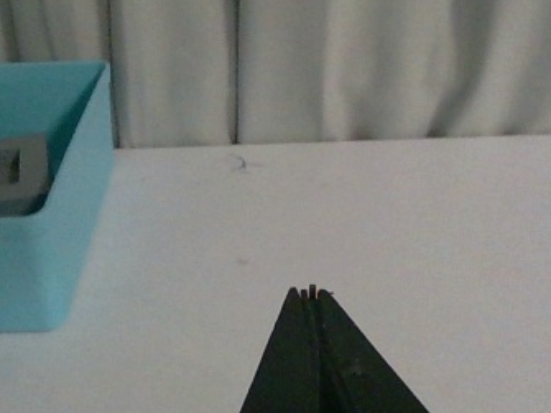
Q1. camera to the spot at (477, 255) distance pls
Options: 52.7cm | 25.2cm
A1. 52.7cm

Q2. camera to the spot at (40, 339) distance pls
Options: 67.7cm | 44.6cm | 29.4cm | 19.3cm
A2. 44.6cm

Q3. camera to the spot at (374, 402) distance pls
Options: 7.6cm | 4.7cm
A3. 7.6cm

Q4. camera to the spot at (310, 78) distance pls
Options: 32.8cm | 60.8cm
A4. 60.8cm

Q5. camera to the spot at (260, 63) distance pls
Options: 120.1cm | 59.3cm
A5. 59.3cm

Q6. camera to the spot at (346, 412) distance pls
Options: 14.6cm | 7.7cm
A6. 7.7cm

